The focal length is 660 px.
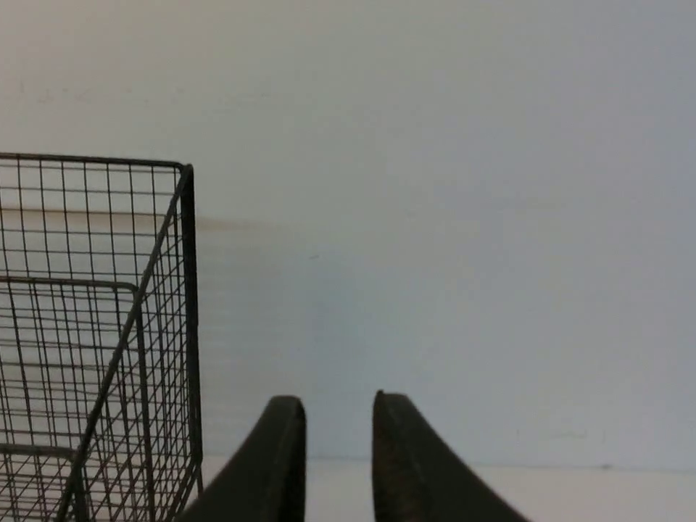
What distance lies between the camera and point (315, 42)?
0.411 m

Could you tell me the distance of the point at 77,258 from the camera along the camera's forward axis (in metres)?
0.452

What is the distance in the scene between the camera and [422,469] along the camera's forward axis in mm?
86

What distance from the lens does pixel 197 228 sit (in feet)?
1.470

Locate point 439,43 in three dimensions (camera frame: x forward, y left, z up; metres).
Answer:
(0.411, -0.056, 0.134)

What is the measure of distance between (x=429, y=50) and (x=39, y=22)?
9.57 inches

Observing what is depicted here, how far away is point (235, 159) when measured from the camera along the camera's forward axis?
1.424 feet

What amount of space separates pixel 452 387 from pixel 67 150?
31.6cm

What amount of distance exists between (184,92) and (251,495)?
377mm

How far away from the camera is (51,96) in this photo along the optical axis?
421mm

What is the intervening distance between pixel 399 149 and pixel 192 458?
0.250 meters

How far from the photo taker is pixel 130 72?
0.417m

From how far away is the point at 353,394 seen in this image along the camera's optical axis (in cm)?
48.9

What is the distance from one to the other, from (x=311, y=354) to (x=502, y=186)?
0.585 ft

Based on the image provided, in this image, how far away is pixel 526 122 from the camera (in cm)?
42.5

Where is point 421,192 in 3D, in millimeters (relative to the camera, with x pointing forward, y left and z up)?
(439, -49, 45)

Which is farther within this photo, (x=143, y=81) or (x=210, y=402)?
(x=210, y=402)

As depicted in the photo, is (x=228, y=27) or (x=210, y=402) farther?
(x=210, y=402)

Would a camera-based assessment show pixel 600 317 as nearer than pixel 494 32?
No

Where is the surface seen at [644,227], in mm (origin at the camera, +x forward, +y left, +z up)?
(444, -195, 22)

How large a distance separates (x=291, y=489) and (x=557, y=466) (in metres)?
0.471
